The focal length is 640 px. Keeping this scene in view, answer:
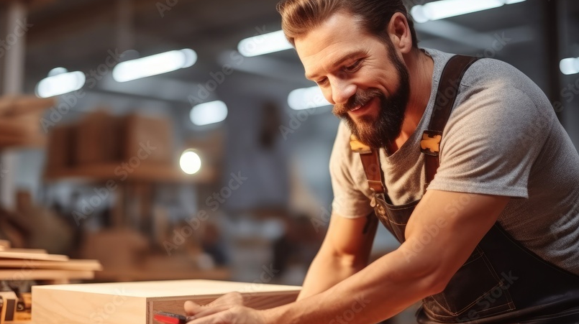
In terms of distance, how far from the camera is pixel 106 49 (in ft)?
22.9

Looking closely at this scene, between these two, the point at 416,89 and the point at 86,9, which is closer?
the point at 416,89

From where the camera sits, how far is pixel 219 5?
6.33 metres

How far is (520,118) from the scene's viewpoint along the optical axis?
1.32 meters

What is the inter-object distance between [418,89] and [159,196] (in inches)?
166

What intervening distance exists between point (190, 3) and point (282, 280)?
290 cm

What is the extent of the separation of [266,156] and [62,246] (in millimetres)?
2225

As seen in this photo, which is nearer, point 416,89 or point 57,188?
point 416,89

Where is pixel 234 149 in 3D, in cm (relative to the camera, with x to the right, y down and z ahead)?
(-47, -10, 547)

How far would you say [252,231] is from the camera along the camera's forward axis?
19.4ft

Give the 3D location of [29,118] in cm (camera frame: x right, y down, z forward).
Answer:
(-117, -20, 286)

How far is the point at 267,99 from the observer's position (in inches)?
243

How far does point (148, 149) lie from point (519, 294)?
288cm

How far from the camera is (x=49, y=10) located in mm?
6251

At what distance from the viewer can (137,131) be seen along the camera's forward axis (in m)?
3.94

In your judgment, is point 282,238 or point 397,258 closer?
point 397,258

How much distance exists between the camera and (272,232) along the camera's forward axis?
5796 mm

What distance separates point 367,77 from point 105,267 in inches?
117

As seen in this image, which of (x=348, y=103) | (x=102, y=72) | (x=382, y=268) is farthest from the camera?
(x=102, y=72)

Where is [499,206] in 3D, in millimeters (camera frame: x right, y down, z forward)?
(412, 88, 1273)

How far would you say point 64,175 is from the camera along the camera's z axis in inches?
162

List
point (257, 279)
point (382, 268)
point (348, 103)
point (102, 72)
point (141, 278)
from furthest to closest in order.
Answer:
1. point (102, 72)
2. point (257, 279)
3. point (141, 278)
4. point (348, 103)
5. point (382, 268)

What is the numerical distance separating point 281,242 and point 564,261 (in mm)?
4237
